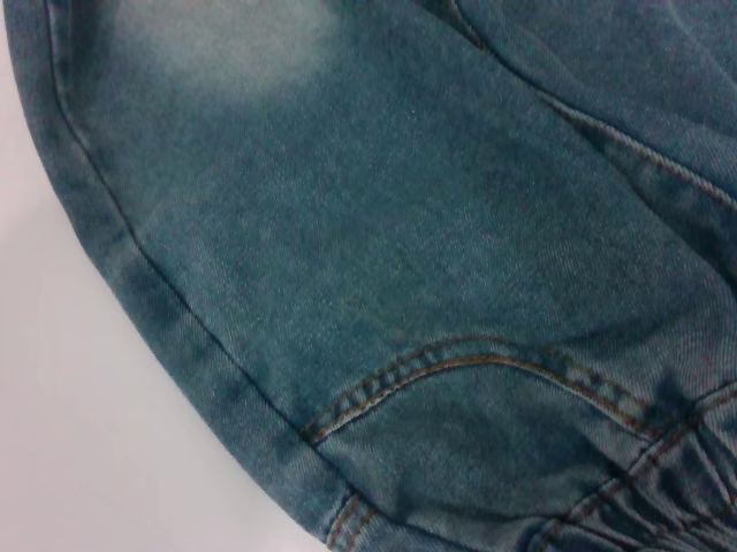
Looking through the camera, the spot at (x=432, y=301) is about 9.9 inches away.
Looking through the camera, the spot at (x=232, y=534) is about 9.8 inches away.
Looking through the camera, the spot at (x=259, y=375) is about 10.2 inches away.
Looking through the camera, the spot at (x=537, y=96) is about 10.1 inches away.
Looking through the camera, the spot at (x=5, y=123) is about 12.7 inches away.
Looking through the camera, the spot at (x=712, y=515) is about 8.3 inches away.
